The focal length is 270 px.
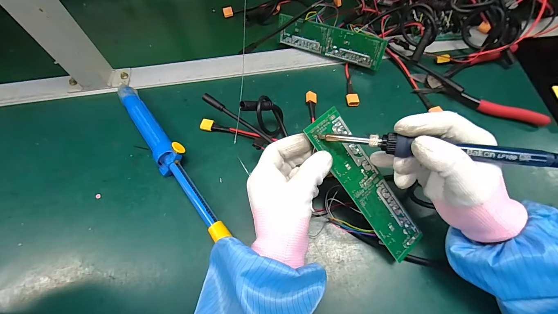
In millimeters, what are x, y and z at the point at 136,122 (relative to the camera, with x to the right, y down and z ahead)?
(-203, -49, 386)

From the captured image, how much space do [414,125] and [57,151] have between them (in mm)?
471

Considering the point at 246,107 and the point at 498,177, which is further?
the point at 246,107

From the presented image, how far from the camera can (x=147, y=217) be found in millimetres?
340

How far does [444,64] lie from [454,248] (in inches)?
12.13

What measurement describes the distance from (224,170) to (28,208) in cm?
26.6

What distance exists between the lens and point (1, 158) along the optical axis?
38.2cm

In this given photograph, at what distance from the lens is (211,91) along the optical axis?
0.437 m

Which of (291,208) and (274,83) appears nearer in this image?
(291,208)

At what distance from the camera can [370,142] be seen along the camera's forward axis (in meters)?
0.249

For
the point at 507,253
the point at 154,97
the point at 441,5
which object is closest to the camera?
the point at 507,253

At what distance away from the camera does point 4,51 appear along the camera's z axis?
731mm

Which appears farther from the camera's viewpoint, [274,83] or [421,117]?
[274,83]

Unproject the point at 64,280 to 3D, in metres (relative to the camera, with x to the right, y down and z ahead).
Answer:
(-0.250, 0.143, 0.314)

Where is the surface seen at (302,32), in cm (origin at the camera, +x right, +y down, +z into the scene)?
(3.8, -20.2, 44.1)

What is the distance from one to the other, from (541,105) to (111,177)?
62.1cm

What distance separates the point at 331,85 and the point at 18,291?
480 millimetres

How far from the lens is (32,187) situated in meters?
0.367

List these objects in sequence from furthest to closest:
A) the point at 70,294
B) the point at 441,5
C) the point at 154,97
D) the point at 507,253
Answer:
the point at 154,97 → the point at 441,5 → the point at 70,294 → the point at 507,253

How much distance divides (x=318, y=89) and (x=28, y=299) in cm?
45.2

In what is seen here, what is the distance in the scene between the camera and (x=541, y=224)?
0.719ft

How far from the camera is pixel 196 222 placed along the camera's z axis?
341mm

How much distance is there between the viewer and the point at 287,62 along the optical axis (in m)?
0.450
